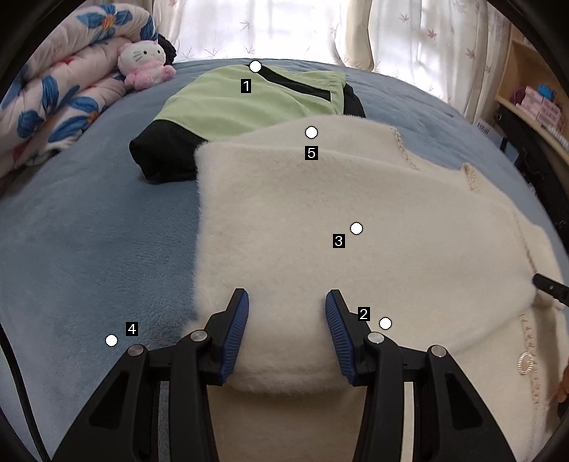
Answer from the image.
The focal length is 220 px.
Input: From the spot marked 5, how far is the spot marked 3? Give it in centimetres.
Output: 10.6
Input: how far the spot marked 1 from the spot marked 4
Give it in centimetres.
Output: 46.2
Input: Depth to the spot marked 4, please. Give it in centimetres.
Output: 9.8
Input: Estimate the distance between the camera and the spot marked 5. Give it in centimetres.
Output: 19.0
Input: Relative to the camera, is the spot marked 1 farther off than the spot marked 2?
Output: Yes.
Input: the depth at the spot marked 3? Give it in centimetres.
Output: 14.8
